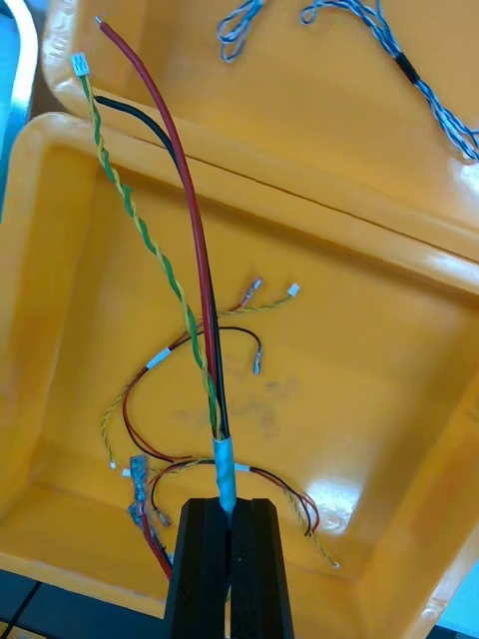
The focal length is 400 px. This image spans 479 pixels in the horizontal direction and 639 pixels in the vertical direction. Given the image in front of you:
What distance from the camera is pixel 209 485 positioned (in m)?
0.33

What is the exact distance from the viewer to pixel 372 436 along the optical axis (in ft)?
1.01

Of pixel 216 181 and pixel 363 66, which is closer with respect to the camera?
pixel 216 181

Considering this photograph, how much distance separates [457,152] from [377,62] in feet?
0.24

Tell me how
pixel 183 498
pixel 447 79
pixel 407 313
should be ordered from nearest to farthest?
1. pixel 447 79
2. pixel 407 313
3. pixel 183 498

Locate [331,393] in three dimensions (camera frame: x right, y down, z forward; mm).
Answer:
(76, 56, 298)

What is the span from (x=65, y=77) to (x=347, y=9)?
165 mm

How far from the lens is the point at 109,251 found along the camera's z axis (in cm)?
27.5

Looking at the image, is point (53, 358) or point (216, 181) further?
point (53, 358)

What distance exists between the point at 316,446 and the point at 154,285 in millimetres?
178

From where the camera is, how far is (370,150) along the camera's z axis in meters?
0.25

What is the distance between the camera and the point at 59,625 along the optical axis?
0.39 meters

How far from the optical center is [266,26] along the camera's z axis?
0.23 m

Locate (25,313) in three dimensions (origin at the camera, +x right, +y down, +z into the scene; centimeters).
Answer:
(-12.4, -0.4, 23.7)

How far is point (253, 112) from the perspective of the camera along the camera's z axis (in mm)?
245

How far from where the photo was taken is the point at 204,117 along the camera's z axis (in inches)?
9.76

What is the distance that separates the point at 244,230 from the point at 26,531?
0.28 metres
